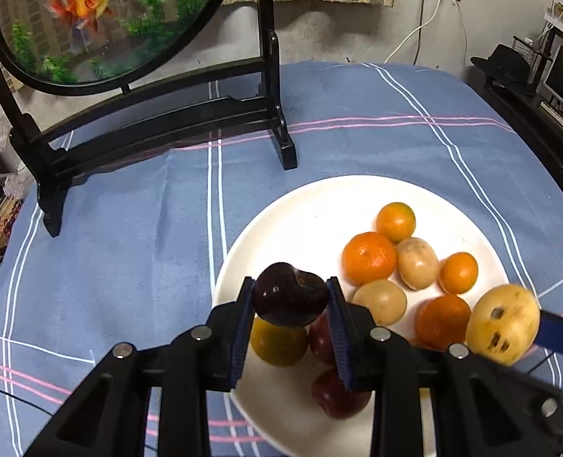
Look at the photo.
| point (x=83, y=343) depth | 19 cm. |
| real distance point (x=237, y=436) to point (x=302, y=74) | 50 cm. |
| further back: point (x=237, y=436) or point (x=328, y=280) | Point (x=237, y=436). |
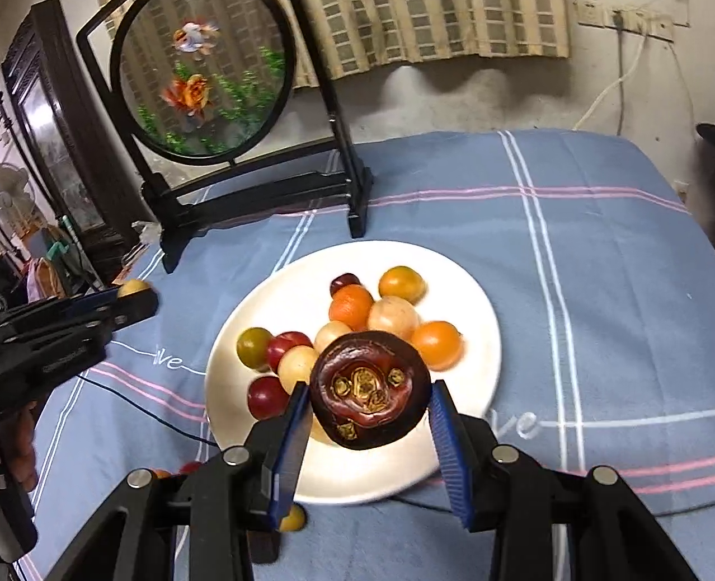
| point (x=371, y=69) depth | 83 cm. |
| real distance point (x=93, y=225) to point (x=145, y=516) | 190 cm. |
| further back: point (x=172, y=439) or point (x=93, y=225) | Point (x=93, y=225). |
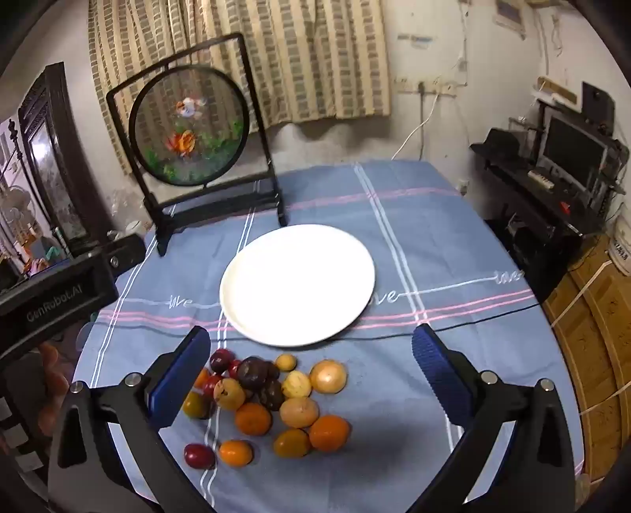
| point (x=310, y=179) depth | 67 cm. |
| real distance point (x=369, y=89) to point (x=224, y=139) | 71 cm. |
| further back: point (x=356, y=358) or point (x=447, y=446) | Point (x=356, y=358). |
